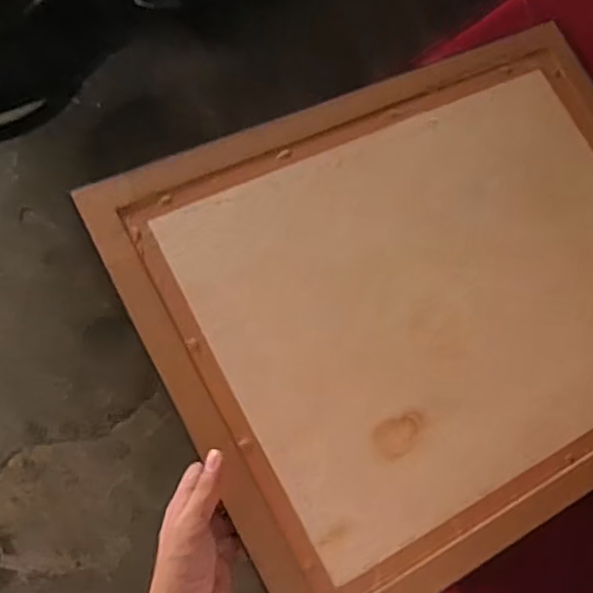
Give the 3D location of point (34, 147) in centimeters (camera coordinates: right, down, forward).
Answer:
(-62.3, -36.2, 170.0)

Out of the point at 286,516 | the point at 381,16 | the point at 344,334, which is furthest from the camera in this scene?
the point at 381,16

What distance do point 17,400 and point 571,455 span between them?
1424mm

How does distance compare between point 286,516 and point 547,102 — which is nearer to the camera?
point 286,516

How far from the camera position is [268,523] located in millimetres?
509

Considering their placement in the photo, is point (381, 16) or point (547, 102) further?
point (381, 16)

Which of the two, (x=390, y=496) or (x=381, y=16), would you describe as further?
(x=381, y=16)

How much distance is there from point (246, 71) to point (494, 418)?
54.04 inches

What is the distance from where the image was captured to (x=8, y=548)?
61.24 inches

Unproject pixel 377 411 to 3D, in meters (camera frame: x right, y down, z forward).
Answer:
(0.079, 0.107, 0.555)

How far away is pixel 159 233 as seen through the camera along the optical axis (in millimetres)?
583

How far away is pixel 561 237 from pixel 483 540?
312 millimetres

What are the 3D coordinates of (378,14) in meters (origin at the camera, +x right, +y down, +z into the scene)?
(0.232, -0.729, 1.625)

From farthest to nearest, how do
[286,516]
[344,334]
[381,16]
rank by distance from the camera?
[381,16]
[344,334]
[286,516]

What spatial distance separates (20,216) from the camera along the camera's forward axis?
1.71m

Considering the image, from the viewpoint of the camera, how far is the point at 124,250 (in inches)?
22.81

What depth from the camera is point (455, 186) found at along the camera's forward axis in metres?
0.61

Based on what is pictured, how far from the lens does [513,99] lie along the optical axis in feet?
2.04

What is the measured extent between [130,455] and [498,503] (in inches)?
44.90

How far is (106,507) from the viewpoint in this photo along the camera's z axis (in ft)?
4.95

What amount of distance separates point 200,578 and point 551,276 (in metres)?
0.42

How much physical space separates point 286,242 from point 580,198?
30.7 centimetres

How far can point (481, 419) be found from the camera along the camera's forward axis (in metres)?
0.55
